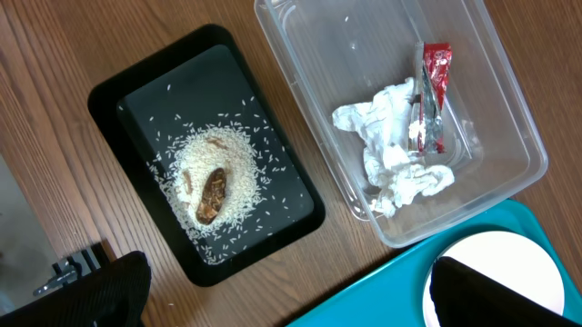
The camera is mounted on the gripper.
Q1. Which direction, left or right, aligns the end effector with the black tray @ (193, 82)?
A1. Left

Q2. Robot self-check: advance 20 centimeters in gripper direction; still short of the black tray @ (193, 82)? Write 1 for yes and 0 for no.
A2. 1

